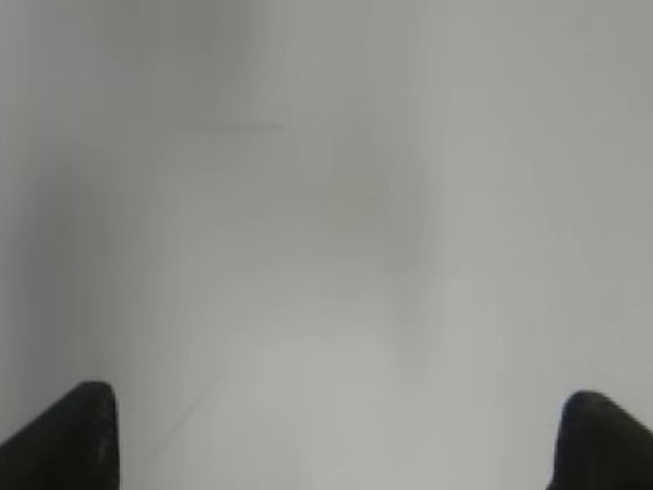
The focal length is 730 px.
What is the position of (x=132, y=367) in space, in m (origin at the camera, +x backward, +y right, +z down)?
(-0.269, -0.070, 0.044)

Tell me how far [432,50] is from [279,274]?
101 mm

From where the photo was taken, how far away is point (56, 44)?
10.60 inches

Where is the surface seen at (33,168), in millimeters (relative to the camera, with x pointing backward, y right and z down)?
(-269, -106, -28)

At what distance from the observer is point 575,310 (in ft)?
0.900

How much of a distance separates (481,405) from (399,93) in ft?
0.391

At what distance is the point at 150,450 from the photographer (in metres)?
0.269

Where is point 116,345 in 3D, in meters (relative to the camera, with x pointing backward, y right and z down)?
(-0.269, -0.076, 0.036)

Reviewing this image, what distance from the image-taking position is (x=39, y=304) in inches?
10.56

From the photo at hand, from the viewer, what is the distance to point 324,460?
0.888 feet

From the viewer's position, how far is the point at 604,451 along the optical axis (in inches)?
4.01

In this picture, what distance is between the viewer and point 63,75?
26.9cm

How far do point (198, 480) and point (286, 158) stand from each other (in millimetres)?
121

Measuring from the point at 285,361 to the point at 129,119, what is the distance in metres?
0.106

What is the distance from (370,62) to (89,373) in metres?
0.153

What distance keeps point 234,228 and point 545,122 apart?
12.3 cm

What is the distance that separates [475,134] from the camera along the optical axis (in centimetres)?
27.4

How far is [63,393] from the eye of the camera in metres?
0.268
